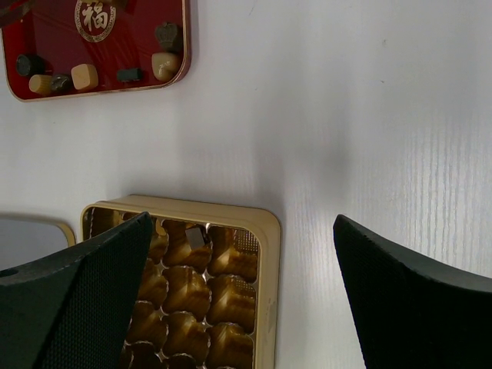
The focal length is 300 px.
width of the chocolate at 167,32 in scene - 2.5 centimetres
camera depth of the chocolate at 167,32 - 26.7 centimetres
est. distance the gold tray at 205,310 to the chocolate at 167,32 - 24.9 centimetres
